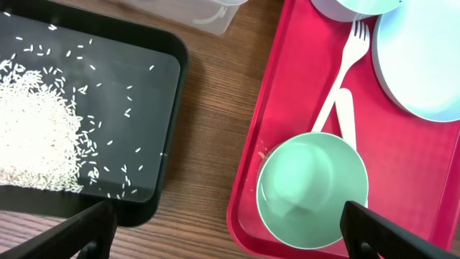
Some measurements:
Q1. What's the horizontal offset of the shallow black rectangular tray seen at column 60, row 204 from the tool tip in this view?
(1) 166 mm right
(2) 166 mm left
A1. (2) 166 mm left

Q2. is the red tray seen at column 407, row 151 more right than the gripper fingers
(1) Yes
(2) No
A2. (1) Yes

Q3. What's the approach distance from the fingertips to the shallow black rectangular tray seen at column 60, row 204?
(1) 218 mm
(2) 100 mm
A3. (2) 100 mm

Q4. Is the cup seen at column 313, row 173 within a radius of 500 mm around the gripper fingertips?
(1) Yes
(2) No
A4. (1) Yes

Q5. Is the gripper going to be short of the red tray seen at column 407, row 151 even after moving 100 mm in the direction it points?
(1) Yes
(2) No
A5. (1) Yes

